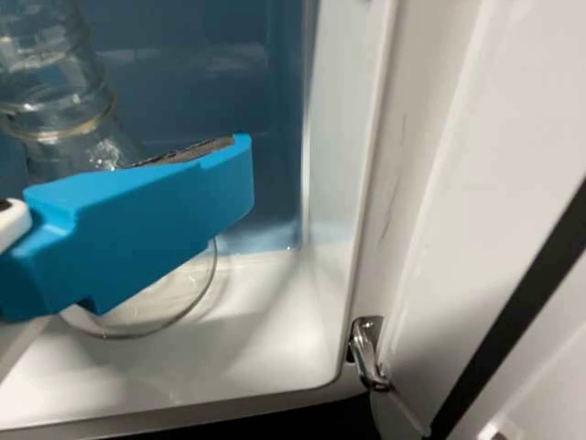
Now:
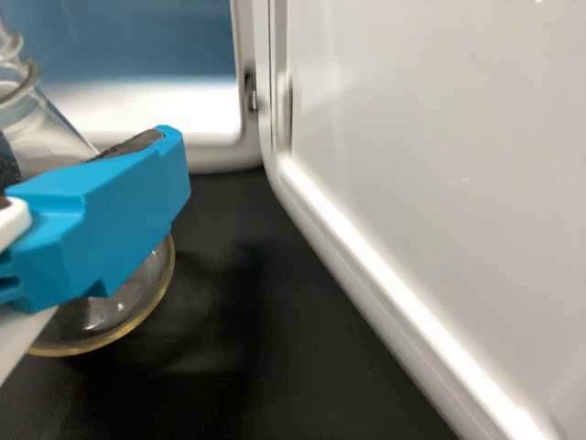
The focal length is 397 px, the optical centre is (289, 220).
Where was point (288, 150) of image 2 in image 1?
out of view
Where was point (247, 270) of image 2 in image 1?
out of view
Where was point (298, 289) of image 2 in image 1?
out of view
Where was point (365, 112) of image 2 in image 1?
out of view
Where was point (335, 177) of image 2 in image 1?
out of view
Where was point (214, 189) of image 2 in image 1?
out of view
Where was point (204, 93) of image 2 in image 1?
[239, 260]
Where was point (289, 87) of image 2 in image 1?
out of view
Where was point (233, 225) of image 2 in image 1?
out of view
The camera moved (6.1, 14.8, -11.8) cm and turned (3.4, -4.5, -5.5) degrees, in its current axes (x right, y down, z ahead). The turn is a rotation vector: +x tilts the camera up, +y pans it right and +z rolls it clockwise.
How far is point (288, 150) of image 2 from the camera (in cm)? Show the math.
Match in image 1: out of view, so can't triangulate
Estimated depth ≈ 24.9 cm
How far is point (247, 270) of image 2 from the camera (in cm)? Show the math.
Match in image 1: out of view, so can't triangulate
Estimated depth ≈ 24.0 cm
